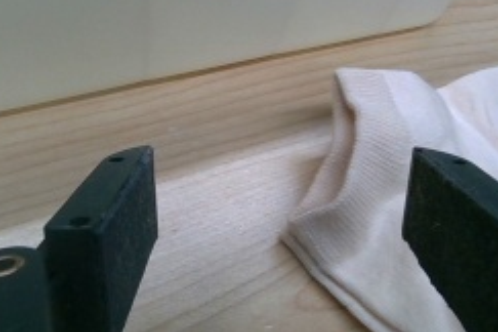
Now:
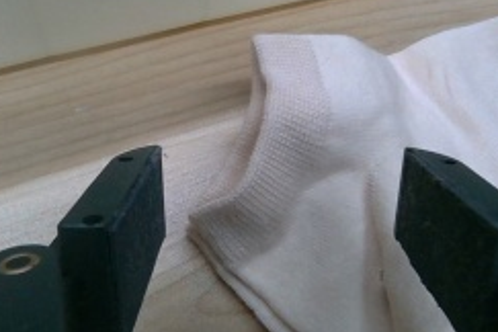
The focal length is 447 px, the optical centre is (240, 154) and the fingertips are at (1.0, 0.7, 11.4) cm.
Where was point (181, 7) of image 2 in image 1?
[259, 41]
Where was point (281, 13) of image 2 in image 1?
[335, 49]
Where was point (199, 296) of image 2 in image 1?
[296, 293]
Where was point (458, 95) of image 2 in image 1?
[497, 125]
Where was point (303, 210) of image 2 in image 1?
[385, 219]
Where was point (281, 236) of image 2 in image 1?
[367, 241]
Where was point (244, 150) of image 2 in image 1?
[335, 167]
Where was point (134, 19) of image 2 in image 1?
[220, 50]
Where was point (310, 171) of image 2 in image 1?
[391, 185]
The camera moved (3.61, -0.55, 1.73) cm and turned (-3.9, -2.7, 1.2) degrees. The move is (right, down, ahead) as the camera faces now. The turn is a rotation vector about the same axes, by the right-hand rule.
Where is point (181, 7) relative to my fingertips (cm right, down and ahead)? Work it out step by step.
Same point in image 1: (259, 41)
Lens distortion: small
Corrected for the turn = (259, 41) rotated by (3.9, 2.7, -1.2) degrees = (278, 7)
Parallax in x = 278 - 181 = 97 px
Pixels from centre = 278 - 240 = 38 px
Depth = (focal length * move right - pixels from centre * move ahead) / parallax = (447 * 3.61 - 38 * 1.73) / 97 = (1613.67 - 65.74) / 97 = 1547.93 / 97 = 16.0 cm
Right of the camera = (x - centre x) * depth / focal length = (181 - 240) * 16.0 / 447 = -2.1 cm
Down from the camera = (y - centre y) * depth / focal length = (7 - 154) * 16.0 / 447 = -5.3 cm
From the fingertips = (right, down, depth) - fingertips = (-2.1, -5.3, 16.0) - (1.0, 0.7, 11.4) = (-3.1, -6.0, 4.6) cm
Between the fingers? no
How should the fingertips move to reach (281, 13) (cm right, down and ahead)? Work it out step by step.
Same point in image 1: (335, 49)
Lens distortion: small
Corrected for the turn = (335, 49) rotated by (3.9, 2.7, -1.2) degrees = (357, 13)
Parallax in x = 357 - 281 = 76 px
Pixels from centre = 357 - 240 = 117 px
Depth = (focal length * move right - pixels from centre * move ahead) / parallax = (447 * 3.61 - 117 * 1.73) / 76 = (1613.67 - 202.41) / 76 = 1411.26 / 76 = 18.6 cm
Right of the camera = (x - centre x) * depth / focal length = (281 - 240) * 18.6 / 447 = 1.7 cm
Down from the camera = (y - centre y) * depth / focal length = (13 - 154) * 18.6 / 447 = -5.9 cm
From the fingertips = (right, down, depth) - fingertips = (1.7, -5.9, 18.6) - (1.0, 0.7, 11.4) = (0.7, -6.6, 7.2) cm
Between the fingers? no
